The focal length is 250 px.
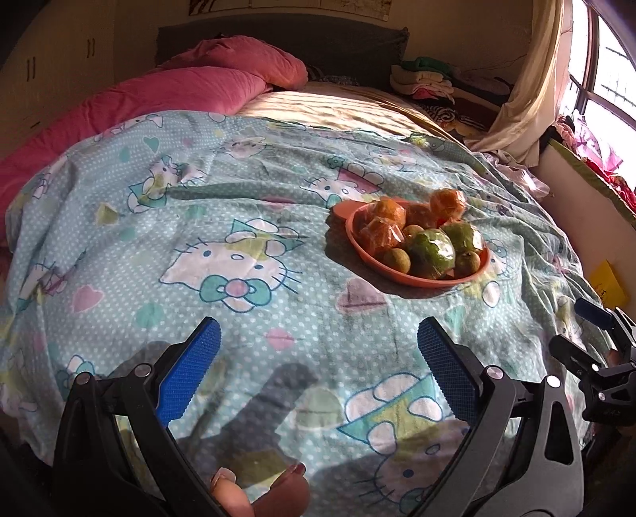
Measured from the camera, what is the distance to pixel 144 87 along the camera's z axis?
1.023ft

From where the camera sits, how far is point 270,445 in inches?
4.06

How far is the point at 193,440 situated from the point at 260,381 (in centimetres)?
5.7

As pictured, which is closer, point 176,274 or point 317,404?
point 317,404

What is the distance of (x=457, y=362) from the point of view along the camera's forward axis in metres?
0.073

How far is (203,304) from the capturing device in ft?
0.504

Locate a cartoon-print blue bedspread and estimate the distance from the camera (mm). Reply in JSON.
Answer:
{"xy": [198, 238], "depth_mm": 202}

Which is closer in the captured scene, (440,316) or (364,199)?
(440,316)

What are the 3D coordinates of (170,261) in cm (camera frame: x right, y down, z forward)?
(-12.2, 0.5, 17.8)

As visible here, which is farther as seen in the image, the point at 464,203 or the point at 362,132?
the point at 362,132

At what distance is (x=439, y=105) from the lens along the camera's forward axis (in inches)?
48.91

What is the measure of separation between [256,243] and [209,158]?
0.181m

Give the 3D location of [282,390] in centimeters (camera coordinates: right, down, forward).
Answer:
(-2.1, 7.9, 12.6)

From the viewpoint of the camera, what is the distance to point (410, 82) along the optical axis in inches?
51.05

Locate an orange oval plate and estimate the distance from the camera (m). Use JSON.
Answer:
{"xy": [359, 248], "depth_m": 0.194}

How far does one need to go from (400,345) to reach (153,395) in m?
0.150

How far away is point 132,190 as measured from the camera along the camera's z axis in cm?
20.9

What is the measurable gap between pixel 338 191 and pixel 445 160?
35.0 centimetres

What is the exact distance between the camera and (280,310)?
6.40 inches
